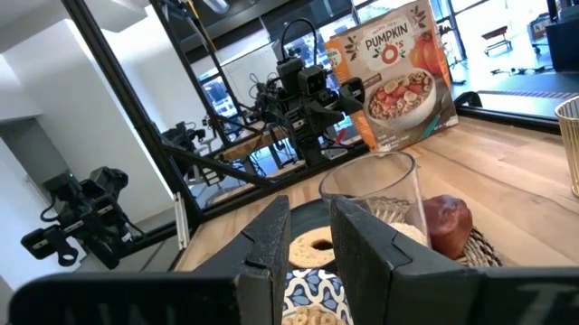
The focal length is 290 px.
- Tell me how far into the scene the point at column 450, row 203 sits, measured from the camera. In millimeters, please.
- Around 323 mm.
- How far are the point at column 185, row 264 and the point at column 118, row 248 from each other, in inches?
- Around 6.7 in.
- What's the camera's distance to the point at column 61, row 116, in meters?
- Around 3.530 m.
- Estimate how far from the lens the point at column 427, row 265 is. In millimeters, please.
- Around 61 mm.
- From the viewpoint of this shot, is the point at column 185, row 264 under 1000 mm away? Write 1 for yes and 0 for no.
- 1
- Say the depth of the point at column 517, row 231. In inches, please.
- Around 12.5 in.
